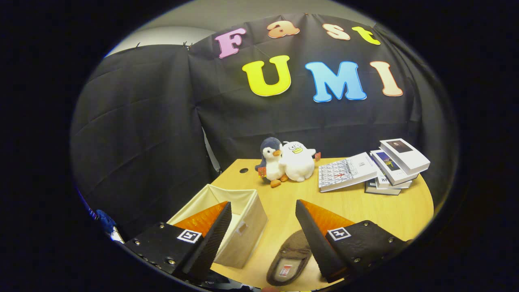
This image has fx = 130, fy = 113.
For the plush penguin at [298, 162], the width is 14.8 cm.
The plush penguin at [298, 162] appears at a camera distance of 53.6 cm.
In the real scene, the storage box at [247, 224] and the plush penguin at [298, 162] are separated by 35.3 cm, point to point.
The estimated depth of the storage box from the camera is 27.1 cm.
